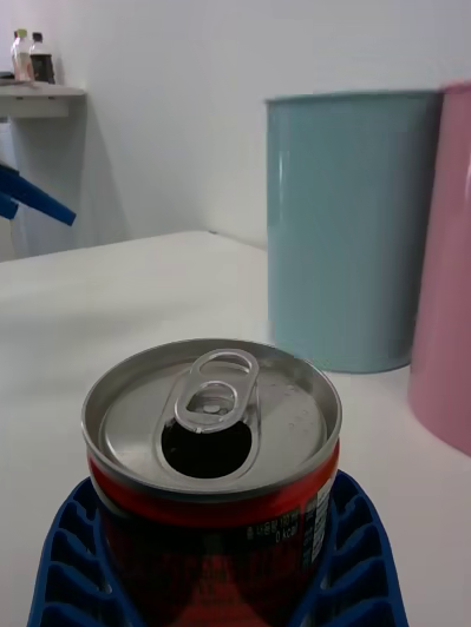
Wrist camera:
For the point at (25, 166) versus the point at (399, 416), the deeper object is the point at (25, 166).
For the point at (110, 347) versus the point at (76, 225), the deeper object is the point at (76, 225).
For the point at (79, 117) versus the point at (0, 474), the deeper object is the point at (79, 117).
From where the picture was taken, the point at (224, 138) is about 845 millimetres away.
